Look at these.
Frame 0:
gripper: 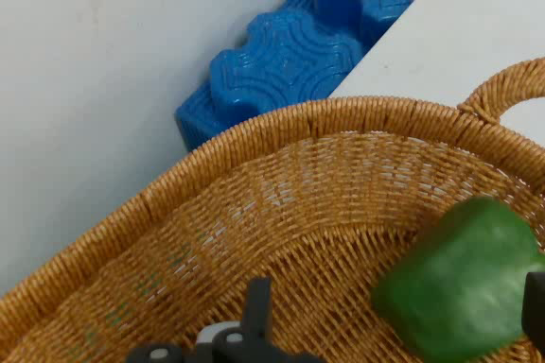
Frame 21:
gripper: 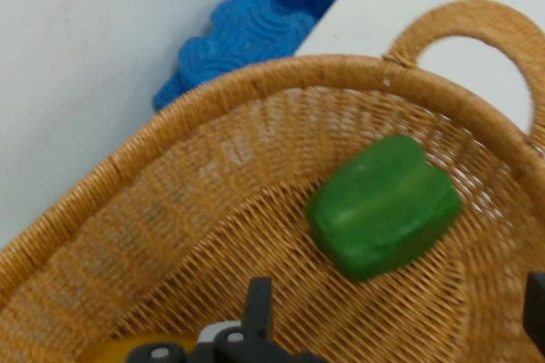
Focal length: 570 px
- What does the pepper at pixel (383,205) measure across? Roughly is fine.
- Around 3 inches
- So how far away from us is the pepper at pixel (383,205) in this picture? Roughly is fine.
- Around 12 inches
